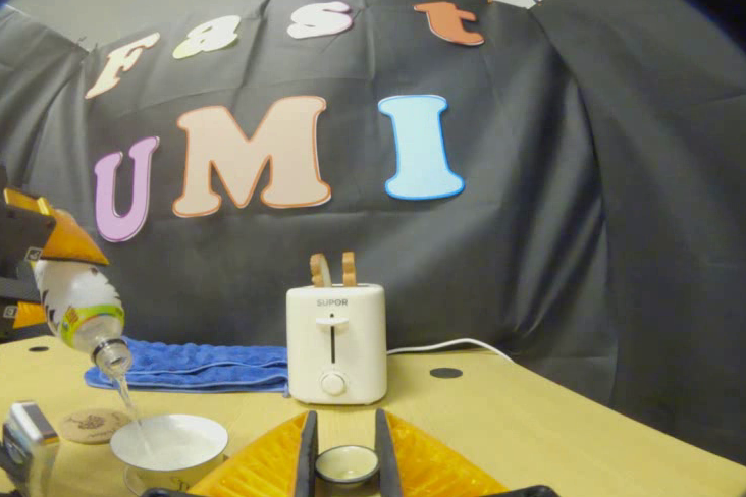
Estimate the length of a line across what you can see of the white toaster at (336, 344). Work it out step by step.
Physical size ≈ 13.1 cm
Edges: (288, 346), (384, 343)
Size in the image = √((384 - 288)² + (346 - 343)²) = 96 px
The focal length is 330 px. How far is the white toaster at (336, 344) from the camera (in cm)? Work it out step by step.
Distance from the camera = focal length · physical size / size in the image = 330 · 13.1 / 96 = 45.0 cm
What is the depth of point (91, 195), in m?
0.767
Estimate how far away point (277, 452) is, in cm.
10.4
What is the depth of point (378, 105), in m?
0.715
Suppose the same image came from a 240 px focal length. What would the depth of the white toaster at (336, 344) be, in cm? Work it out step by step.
Distance from the camera = focal length · physical size / size in the image = 240 · 13.1 / 96 = 32.8 cm
